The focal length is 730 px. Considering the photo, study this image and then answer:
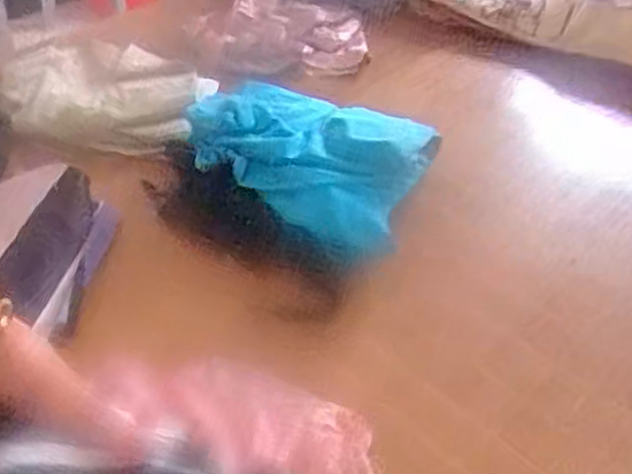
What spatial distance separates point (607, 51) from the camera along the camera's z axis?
1172mm

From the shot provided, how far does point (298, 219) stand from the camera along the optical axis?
2.664 feet

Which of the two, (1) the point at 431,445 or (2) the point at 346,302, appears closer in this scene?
(1) the point at 431,445

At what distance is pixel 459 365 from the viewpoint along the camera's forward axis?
0.729 m

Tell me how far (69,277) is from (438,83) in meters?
0.672

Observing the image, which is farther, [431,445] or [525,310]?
[525,310]

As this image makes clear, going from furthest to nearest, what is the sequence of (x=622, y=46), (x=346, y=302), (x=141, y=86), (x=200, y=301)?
(x=622, y=46) > (x=141, y=86) > (x=200, y=301) > (x=346, y=302)

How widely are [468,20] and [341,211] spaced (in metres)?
0.599

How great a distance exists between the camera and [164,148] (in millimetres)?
898

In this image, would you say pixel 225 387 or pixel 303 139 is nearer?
pixel 225 387

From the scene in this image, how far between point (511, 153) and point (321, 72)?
0.333 metres

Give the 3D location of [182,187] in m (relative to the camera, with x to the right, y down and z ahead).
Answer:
(-0.161, -0.059, 0.872)

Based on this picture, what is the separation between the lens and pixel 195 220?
0.866 meters

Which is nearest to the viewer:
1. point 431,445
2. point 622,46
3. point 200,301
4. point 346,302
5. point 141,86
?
point 431,445

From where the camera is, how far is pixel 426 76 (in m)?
1.147

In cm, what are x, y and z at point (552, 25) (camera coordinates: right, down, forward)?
(37.6, -33.8, 120.9)

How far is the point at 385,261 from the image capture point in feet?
2.578

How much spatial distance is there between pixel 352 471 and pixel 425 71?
0.711m

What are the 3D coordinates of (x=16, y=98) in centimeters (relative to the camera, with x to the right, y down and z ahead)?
(-40.1, -18.6, 95.9)

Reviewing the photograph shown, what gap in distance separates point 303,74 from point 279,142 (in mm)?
346

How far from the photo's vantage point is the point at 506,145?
1033 mm

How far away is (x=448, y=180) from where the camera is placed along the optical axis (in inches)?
37.53

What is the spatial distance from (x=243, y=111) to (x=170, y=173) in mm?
118
